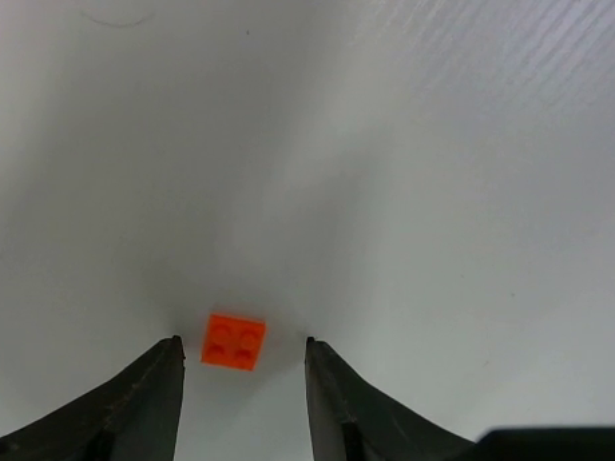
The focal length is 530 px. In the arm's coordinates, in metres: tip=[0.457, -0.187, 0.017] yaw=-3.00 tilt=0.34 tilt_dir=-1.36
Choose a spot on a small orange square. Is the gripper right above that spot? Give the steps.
Small orange square: pixel (231, 340)
Going straight down, the gripper lands at: (242, 347)
Offset right in the picture ≈ -0.003 m
Offset up in the picture ≈ 0.002 m
Picture right, in the arm's axes = (cos(yaw), sin(yaw)) = (cos(-3.00), sin(-3.00)) = (-0.990, -0.141)
Picture up, in the arm's axes = (-sin(yaw), cos(yaw)) = (0.141, -0.990)
Move = offset right * picture right + offset up * picture up = -0.003 * (-0.990, -0.141) + 0.002 * (0.141, -0.990) = (0.003, -0.002) m
Goal = tip + move = (0.457, -0.187) + (0.003, -0.002) = (0.460, -0.189) m
Length of the move = sqrt(0.003^2 + (-0.002)^2) = 0.004 m
Lined up (within 0.02 m)? 0.004 < 0.02, so yes
